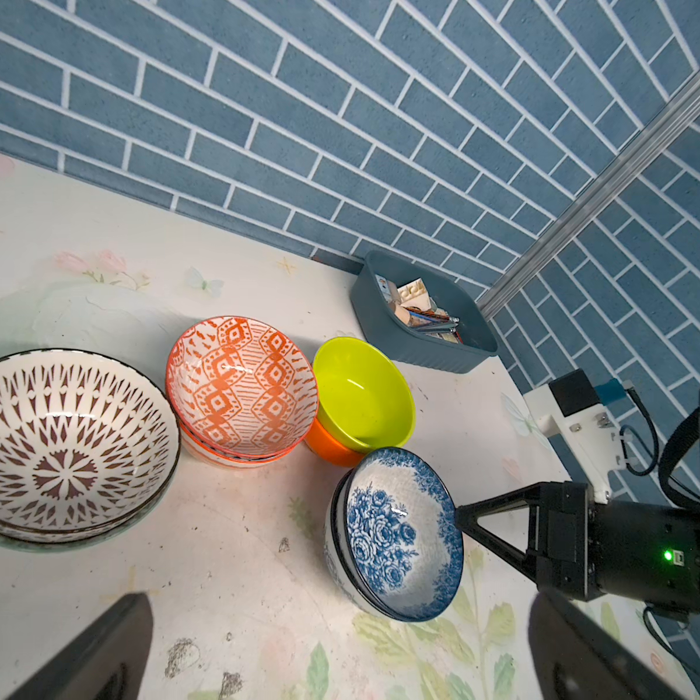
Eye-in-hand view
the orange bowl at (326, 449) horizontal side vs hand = Left
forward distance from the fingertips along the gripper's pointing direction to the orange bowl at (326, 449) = 0.22 m
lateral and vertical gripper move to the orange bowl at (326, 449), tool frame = 0.01 m left, 0.13 m down
